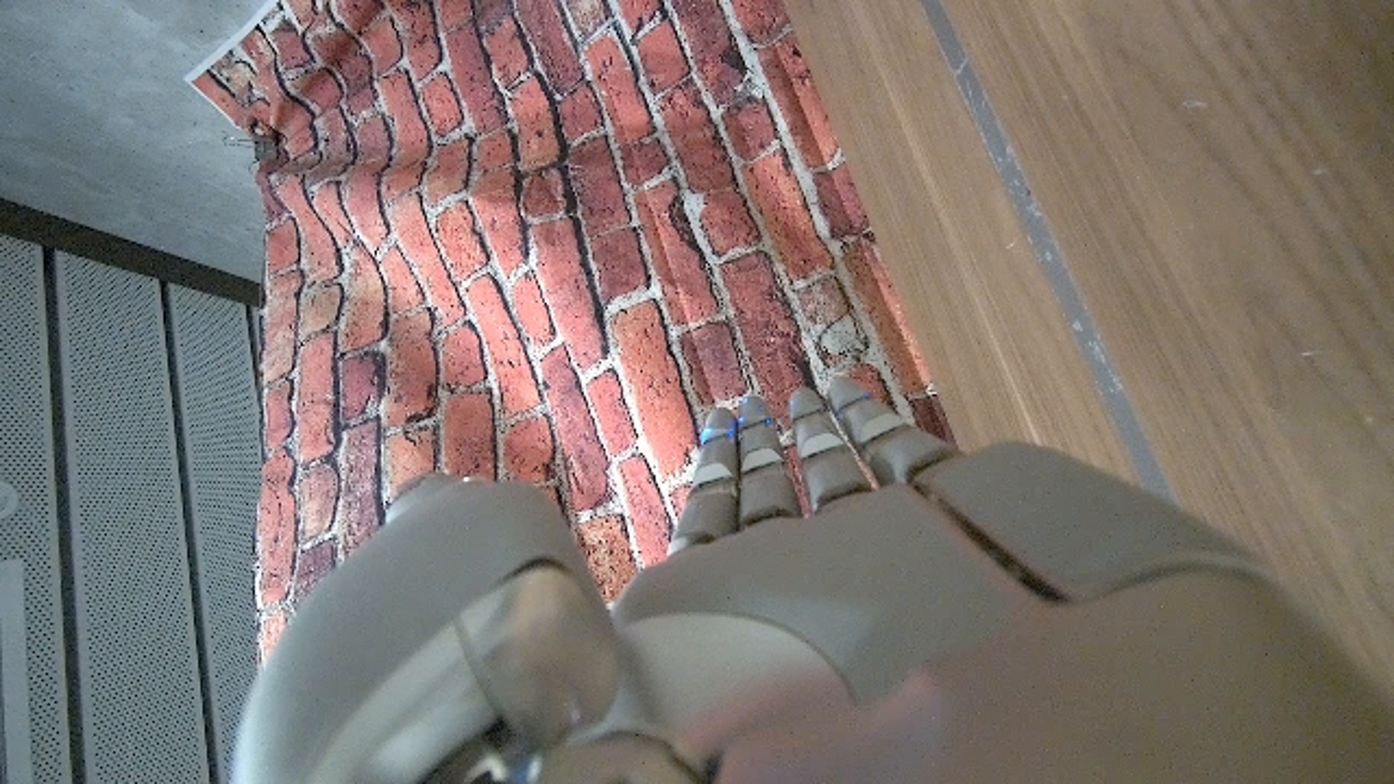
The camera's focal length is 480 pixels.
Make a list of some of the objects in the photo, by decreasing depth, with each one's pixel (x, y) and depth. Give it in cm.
1. gray perforated panel: [218, 403]; 125.6 cm
2. red brick-pattern sheet: [539, 242]; 60.0 cm

